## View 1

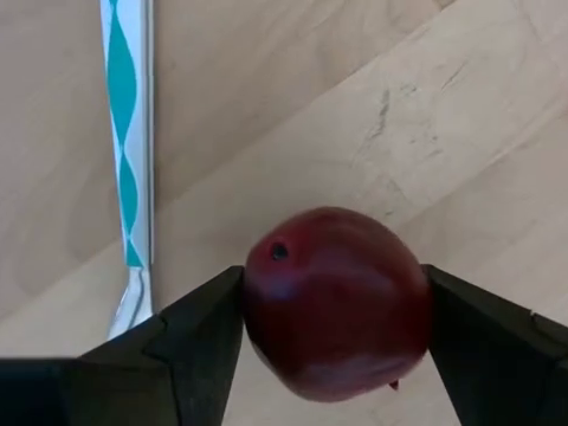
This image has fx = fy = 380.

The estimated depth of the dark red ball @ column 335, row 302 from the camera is 0.081 metres.
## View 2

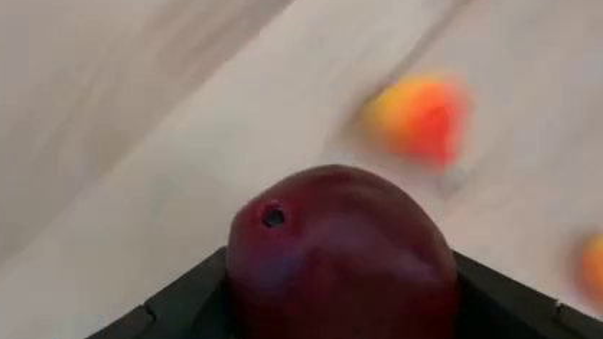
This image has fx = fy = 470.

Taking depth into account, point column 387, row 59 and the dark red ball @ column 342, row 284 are 0.124 metres apart.
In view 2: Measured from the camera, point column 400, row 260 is 0.080 metres away.
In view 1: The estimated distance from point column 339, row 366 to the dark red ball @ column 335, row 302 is 0.014 metres.
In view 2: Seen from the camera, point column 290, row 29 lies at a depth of 0.171 metres.
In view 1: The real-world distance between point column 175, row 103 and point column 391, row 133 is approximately 0.066 metres.
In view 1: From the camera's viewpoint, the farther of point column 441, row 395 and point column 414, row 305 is point column 441, row 395.
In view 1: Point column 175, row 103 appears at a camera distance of 0.113 metres.
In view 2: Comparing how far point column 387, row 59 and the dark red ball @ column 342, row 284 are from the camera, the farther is point column 387, row 59.
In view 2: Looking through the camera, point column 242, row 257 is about 0.084 metres away.
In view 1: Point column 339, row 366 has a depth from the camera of 0.082 metres.
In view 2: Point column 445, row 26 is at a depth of 0.192 metres.
